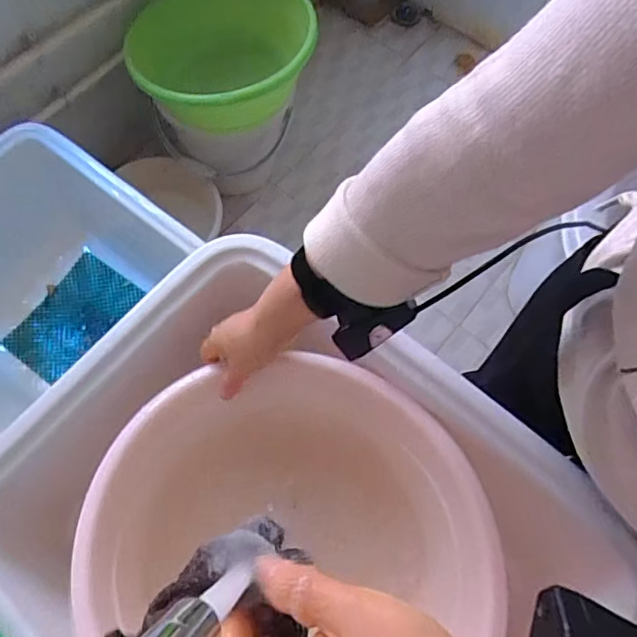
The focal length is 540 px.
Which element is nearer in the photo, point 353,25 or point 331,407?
point 331,407

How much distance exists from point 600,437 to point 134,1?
44.12 inches

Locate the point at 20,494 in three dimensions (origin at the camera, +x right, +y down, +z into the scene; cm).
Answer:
(-29.2, 17.2, 50.6)

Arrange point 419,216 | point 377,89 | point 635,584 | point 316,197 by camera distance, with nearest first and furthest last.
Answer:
point 419,216 → point 635,584 → point 316,197 → point 377,89

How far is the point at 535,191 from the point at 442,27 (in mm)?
1693

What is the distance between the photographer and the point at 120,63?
1.136 metres

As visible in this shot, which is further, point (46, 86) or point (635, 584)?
point (46, 86)

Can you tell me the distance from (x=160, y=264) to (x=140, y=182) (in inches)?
13.74

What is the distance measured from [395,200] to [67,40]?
0.991m

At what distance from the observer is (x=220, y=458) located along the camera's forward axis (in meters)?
0.589

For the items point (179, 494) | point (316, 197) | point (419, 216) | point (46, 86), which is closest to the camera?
point (419, 216)

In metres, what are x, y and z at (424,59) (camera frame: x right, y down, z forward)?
(0.323, -0.812, 1.703)

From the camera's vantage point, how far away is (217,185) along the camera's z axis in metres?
1.336

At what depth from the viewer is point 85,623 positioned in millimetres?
431

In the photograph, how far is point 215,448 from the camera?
58.7 cm

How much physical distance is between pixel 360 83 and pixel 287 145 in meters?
0.377

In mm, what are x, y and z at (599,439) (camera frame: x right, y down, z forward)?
(202, 88, 419)

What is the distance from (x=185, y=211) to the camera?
131.2 cm

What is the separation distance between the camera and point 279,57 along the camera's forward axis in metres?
1.252

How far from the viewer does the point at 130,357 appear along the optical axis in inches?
20.71

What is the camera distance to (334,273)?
0.393 meters

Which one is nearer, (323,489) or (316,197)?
(323,489)

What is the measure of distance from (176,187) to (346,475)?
969 millimetres
